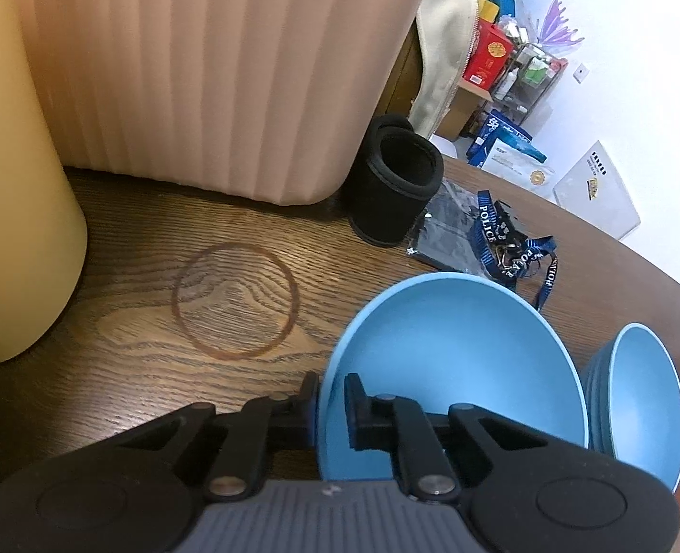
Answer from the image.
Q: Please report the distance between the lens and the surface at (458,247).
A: ~274 millimetres
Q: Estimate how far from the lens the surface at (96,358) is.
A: ~169 millimetres
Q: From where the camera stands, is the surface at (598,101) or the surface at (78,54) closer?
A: The surface at (78,54)
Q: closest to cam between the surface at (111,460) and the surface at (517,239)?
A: The surface at (111,460)
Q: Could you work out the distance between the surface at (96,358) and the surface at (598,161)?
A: ~1561 millimetres
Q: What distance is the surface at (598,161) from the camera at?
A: ~1085 millimetres
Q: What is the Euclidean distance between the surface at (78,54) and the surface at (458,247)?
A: ~295 millimetres
